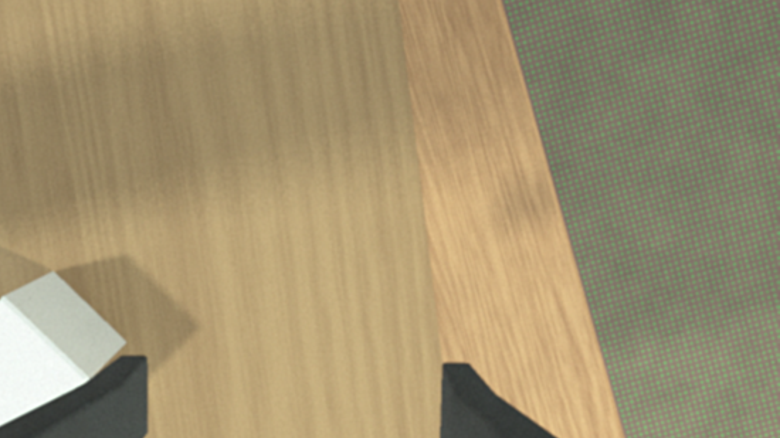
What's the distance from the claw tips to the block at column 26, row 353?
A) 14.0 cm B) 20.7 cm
A
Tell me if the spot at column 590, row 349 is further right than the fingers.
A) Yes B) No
A
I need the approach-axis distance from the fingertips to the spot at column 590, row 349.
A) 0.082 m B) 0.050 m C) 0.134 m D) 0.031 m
C
